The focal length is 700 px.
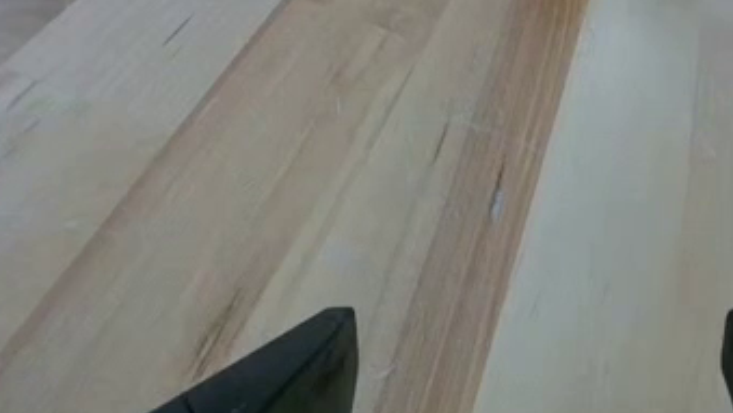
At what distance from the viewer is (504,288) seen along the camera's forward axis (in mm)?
177

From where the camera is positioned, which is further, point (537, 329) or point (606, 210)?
point (606, 210)

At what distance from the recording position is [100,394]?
0.489ft

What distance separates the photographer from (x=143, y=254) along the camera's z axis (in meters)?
0.168

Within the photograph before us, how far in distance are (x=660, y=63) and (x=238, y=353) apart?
0.586ft

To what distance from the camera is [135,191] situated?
6.99 inches

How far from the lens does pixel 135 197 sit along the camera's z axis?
0.177m

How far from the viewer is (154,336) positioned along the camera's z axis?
0.157 m

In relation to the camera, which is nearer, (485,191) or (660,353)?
(660,353)

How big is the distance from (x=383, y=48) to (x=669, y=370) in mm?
127

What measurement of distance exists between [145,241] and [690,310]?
14.1 centimetres

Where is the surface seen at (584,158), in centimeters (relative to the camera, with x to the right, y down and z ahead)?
(6.7, -1.5, 20.8)

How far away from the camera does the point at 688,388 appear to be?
0.551 ft

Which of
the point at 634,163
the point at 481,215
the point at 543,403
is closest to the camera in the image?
the point at 543,403

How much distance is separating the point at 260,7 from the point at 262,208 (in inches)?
2.94

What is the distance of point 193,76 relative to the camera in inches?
7.92

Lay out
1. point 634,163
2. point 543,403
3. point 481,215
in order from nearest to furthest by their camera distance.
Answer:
point 543,403, point 481,215, point 634,163

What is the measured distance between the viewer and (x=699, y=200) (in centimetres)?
20.6

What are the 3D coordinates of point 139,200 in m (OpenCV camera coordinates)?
(-0.053, -0.001, 0.176)

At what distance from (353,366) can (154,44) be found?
0.441 feet

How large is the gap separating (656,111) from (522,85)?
1.91 inches

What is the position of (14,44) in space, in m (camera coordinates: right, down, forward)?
(-0.090, -0.042, 0.198)

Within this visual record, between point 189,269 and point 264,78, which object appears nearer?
point 189,269
